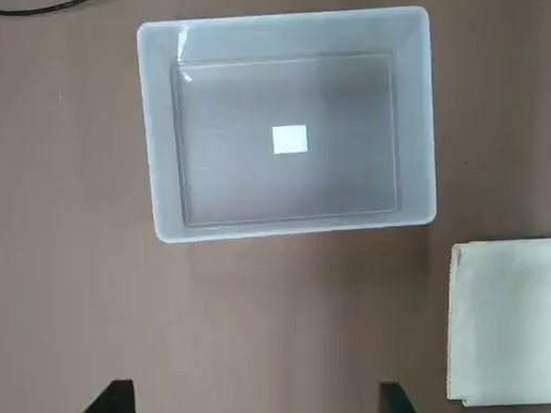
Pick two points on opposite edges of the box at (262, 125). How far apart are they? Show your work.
Real span ≈ 32.7 cm
Opposite edges: (145, 134), (433, 112)
Span in the image = √((433 - 145)² + (134 - 112)²) = 289 px
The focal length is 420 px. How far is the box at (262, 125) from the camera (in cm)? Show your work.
Depth = focal length · real span / span in the image = 420 · 32.7 / 289 = 47.5 cm
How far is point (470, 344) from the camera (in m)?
0.59
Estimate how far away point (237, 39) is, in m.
0.50
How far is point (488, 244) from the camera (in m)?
0.58
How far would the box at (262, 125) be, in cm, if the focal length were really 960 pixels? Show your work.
Depth = focal length · real span / span in the image = 960 · 32.7 / 289 = 108.6 cm
